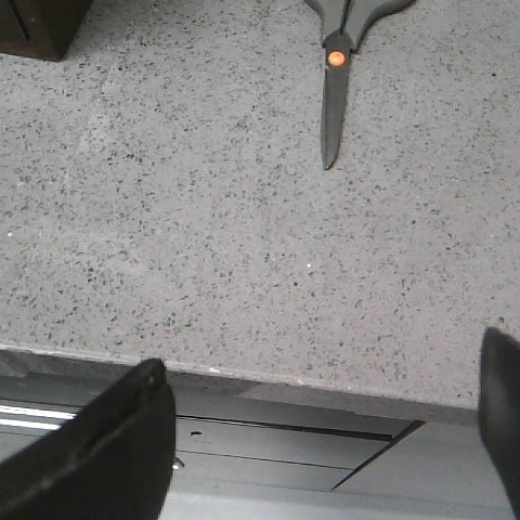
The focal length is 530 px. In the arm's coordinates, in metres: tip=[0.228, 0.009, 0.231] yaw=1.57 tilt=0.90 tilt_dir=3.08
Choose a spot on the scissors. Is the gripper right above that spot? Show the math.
Scissors: pixel (346, 18)
Where the gripper would land: (311, 476)
Error right in the picture ≈ 0.023 m
Error up in the picture ≈ 0.277 m
Picture right, in the arm's axes = (cos(yaw), sin(yaw)) = (cos(1.57), sin(1.57)) = (0.001, 1.000)
Picture up, in the arm's axes = (-sin(yaw), cos(yaw)) = (-1.000, 0.001)
Move = error right × picture right + error up × picture up = 0.023 × (0.001, 1.000) + 0.277 × (-1.000, 0.001) = (-0.277, 0.023) m
Goal = tip + move = (0.228, 0.009) + (-0.277, 0.023) = (-0.049, 0.032) m
Distance to move = √((-0.277)² + 0.023²) = 0.278 m
Lined up (within 0.02 m)? 0.278 ≥ 0.02, so no
